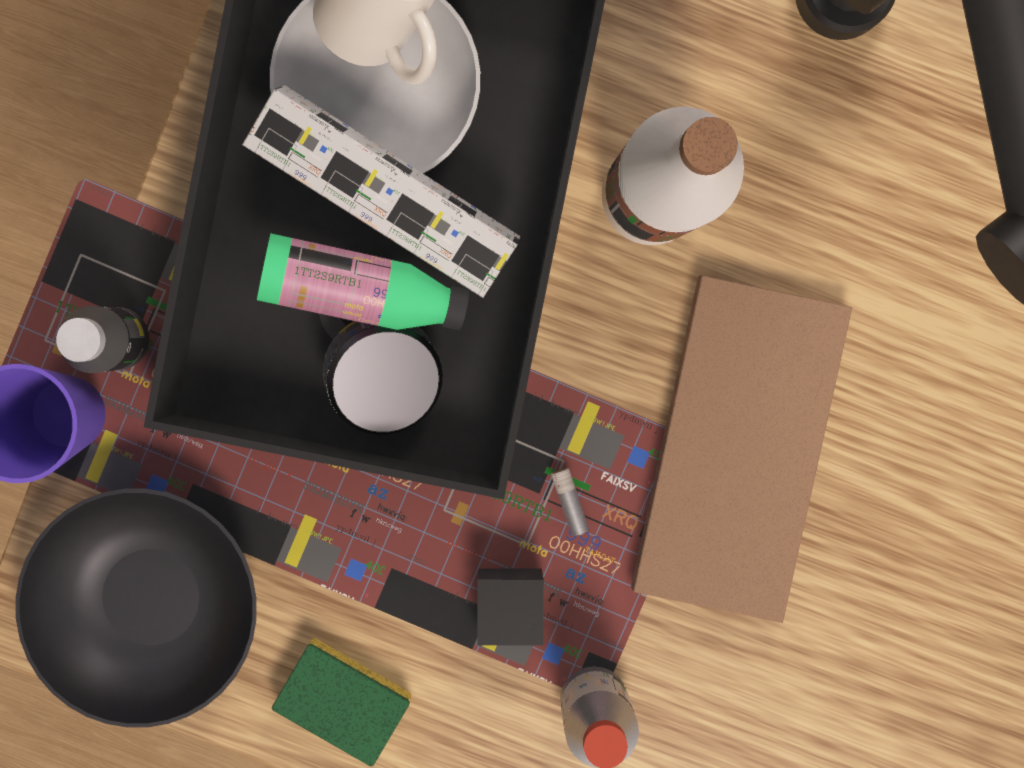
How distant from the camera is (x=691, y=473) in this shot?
1.067m

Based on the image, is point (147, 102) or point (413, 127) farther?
point (147, 102)

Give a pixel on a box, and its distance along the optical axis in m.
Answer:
(741,448), 1.066 m

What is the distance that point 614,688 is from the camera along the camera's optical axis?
103.8cm

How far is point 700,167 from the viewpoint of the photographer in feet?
2.559

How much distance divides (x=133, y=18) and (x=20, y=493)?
2.162 feet

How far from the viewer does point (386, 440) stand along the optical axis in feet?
3.553

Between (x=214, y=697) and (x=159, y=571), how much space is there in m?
0.108

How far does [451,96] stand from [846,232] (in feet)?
1.035

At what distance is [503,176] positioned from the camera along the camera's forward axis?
1.076 metres

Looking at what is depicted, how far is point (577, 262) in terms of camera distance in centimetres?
108.2

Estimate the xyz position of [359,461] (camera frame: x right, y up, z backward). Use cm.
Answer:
(-10.9, -5.5, -101.8)

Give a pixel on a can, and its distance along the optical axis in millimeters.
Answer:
(382, 377), 1032 millimeters

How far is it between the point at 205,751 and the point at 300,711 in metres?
0.961

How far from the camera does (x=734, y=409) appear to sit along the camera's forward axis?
1.065 meters

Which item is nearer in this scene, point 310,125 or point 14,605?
point 310,125

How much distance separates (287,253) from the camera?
978mm

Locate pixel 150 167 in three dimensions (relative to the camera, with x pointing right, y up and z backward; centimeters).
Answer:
(-27.3, 16.3, -107.6)

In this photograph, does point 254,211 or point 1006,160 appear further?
point 254,211
